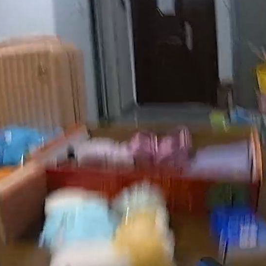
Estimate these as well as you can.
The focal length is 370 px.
Question: I want to know how far the red box at (187, 192) is from the camera.
Answer: 45 centimetres

Question: How much distance lies between the point at (248, 49) and the point at (132, 71), point to point?
Answer: 231 centimetres

Question: Along the viewing direction, how far away is the point at (132, 71)?
Answer: 514 centimetres

Question: closer to camera: the point at (221, 95) or the point at (248, 49)?
Answer: The point at (248, 49)

